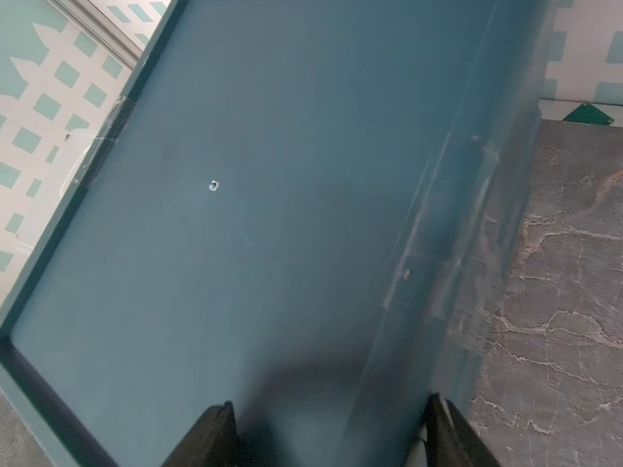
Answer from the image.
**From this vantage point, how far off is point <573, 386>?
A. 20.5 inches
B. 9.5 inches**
B

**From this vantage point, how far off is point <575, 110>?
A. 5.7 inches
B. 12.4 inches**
B

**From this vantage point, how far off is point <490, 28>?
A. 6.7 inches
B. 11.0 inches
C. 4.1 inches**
C

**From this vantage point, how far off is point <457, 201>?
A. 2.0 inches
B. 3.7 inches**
B

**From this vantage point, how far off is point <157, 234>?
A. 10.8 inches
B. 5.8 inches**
B

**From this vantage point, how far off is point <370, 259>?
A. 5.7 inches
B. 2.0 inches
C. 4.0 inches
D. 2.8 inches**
C

